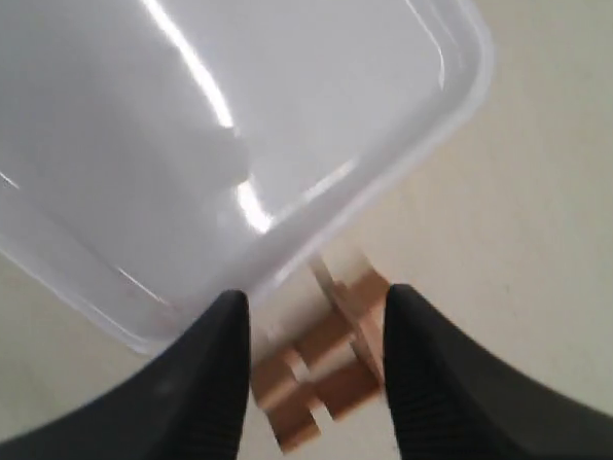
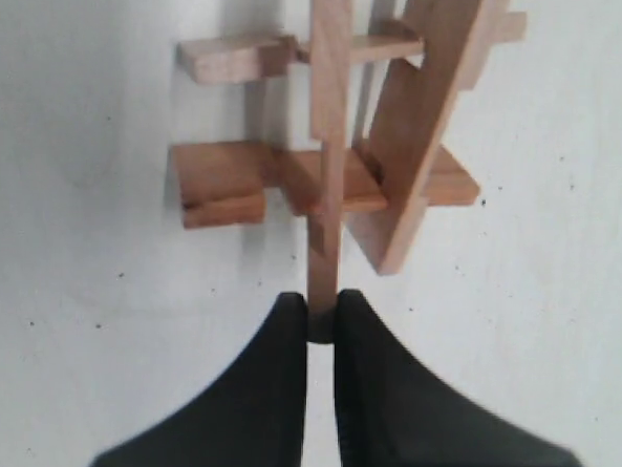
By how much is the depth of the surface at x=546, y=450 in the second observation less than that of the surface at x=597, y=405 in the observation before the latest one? 10.0 inches
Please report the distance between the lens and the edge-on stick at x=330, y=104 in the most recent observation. ~3.8 inches
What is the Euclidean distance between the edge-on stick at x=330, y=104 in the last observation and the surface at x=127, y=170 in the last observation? ~2.3 inches
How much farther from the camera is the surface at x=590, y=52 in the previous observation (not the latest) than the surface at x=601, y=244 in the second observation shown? 1.7 inches
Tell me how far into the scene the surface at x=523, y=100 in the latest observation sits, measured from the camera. ~6.2 inches
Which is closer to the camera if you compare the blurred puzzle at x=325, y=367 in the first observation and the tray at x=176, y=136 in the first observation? The tray
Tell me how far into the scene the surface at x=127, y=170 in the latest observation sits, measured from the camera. ~4.9 inches
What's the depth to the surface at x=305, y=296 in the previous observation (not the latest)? ~9.1 inches
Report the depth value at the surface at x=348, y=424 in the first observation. ~10.2 inches
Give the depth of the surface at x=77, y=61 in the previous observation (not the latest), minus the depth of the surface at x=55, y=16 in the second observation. 2.8 inches
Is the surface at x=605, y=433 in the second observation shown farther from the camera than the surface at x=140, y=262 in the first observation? Yes
